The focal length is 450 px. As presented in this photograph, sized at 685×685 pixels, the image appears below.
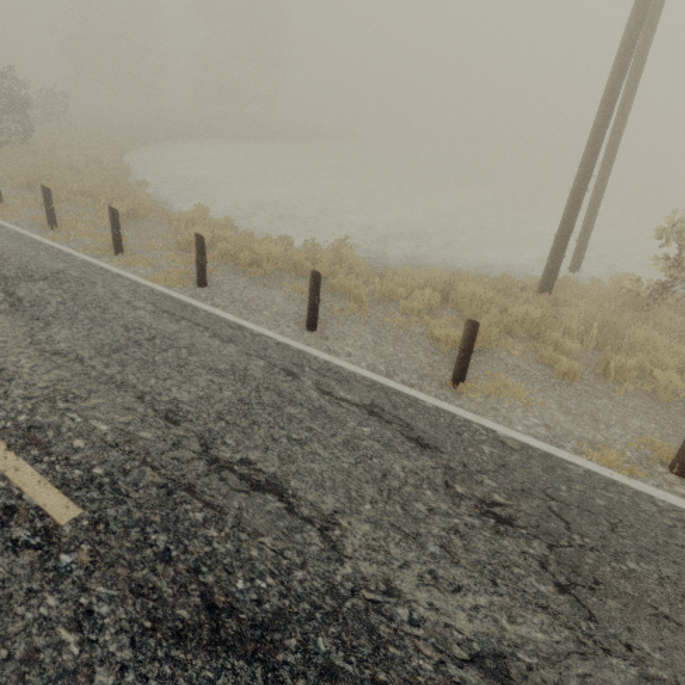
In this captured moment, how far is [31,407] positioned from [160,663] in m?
3.11

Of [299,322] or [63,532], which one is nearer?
[63,532]

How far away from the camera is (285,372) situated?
231 inches

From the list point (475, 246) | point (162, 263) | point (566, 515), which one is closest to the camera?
point (566, 515)

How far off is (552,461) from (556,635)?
2.04m

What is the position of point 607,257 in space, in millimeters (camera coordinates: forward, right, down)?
(14587, 8481, -2755)

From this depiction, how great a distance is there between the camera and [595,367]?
24.0 feet

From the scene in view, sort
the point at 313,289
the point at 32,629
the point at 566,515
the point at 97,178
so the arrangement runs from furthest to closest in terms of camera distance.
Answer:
1. the point at 97,178
2. the point at 313,289
3. the point at 566,515
4. the point at 32,629

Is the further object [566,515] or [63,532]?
[566,515]

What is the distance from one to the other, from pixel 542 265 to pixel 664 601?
10649 millimetres

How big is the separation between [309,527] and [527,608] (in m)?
1.71

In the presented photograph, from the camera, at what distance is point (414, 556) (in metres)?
3.65

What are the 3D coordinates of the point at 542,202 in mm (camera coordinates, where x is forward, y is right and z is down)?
(23844, 10569, -7440)

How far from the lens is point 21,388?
193 inches

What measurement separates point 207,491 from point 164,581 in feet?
2.75

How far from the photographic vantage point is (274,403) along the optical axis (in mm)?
5221

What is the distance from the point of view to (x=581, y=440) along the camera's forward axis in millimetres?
5614

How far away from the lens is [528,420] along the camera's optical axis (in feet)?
19.1

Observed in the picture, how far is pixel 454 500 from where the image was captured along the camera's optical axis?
13.9 feet

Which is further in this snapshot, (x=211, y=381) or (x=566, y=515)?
(x=211, y=381)

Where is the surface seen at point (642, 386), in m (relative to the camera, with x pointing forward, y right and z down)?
(6.93, 4.50, 0.65)
